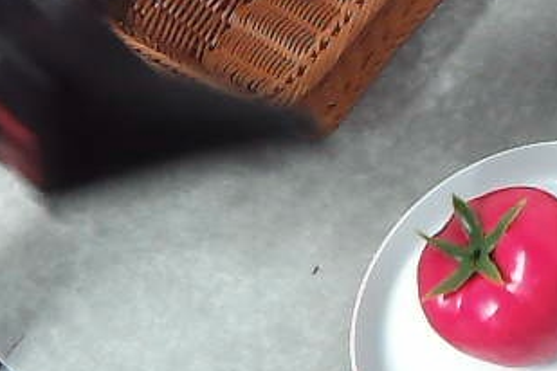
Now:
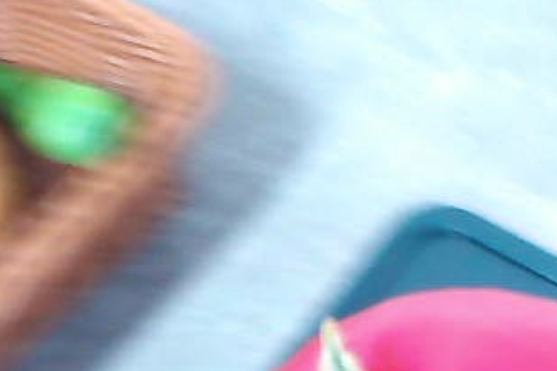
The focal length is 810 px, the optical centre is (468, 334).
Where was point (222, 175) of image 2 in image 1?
out of view
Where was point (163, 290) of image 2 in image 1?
out of view
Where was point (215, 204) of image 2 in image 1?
out of view
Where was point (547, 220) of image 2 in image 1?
out of view
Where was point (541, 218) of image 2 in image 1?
out of view
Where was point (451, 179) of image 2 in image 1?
out of view
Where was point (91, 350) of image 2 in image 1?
out of view
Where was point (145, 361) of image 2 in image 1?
out of view
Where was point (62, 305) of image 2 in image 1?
out of view
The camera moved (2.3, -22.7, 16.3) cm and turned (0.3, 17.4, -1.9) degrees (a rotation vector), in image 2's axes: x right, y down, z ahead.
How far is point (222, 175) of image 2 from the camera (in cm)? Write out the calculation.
In image 1: out of view, so can't triangulate
Depth ≈ 36.2 cm
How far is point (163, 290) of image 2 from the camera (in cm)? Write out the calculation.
In image 1: out of view, so can't triangulate
Depth ≈ 33.8 cm
